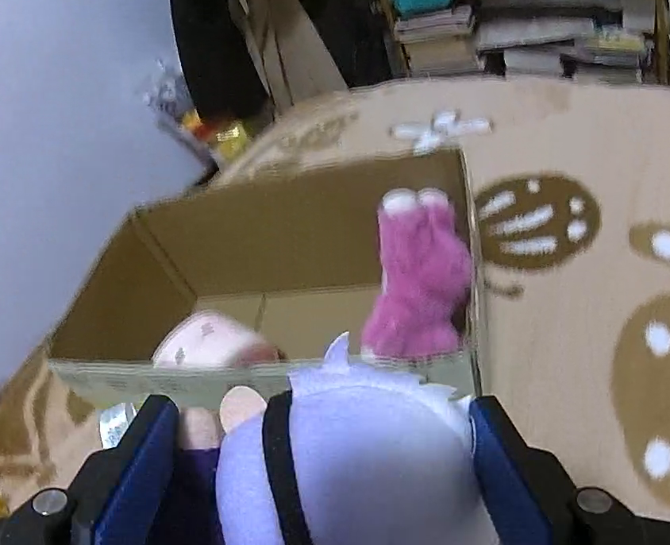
The spot at (48, 133) appears at a camera distance of 102.6 centimeters.
The range from the camera to the spot at (498, 213) is 37.9 centimeters.
Seen from the camera, the spot at (144, 312) lies further off than the spot at (236, 377) by about 14.3 centimeters.
The spot at (498, 213) and the spot at (48, 133) sit about 110.1 centimeters from each other.
distance from the spot at (236, 377) to the spot at (553, 232) is roughly 26.1 centimeters
Between the spot at (553, 232) and the spot at (277, 515), the one more in the foreground is the spot at (277, 515).
The distance between the lens and the spot at (616, 355) is 25.9 centimeters.
